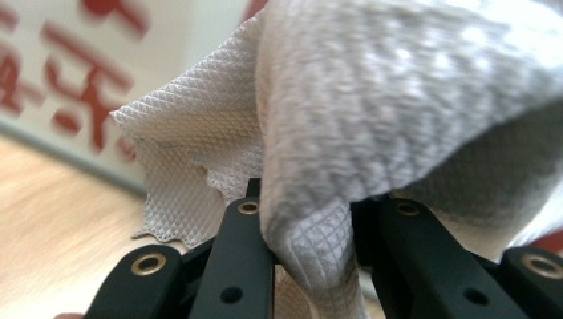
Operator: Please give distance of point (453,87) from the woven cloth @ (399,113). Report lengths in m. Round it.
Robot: 0.01
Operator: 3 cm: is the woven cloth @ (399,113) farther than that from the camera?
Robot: Yes
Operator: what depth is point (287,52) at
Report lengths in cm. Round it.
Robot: 7
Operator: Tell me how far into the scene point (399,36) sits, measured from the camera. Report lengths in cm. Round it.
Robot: 6
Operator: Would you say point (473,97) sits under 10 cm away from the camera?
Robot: Yes
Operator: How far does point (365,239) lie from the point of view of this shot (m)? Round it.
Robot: 0.08
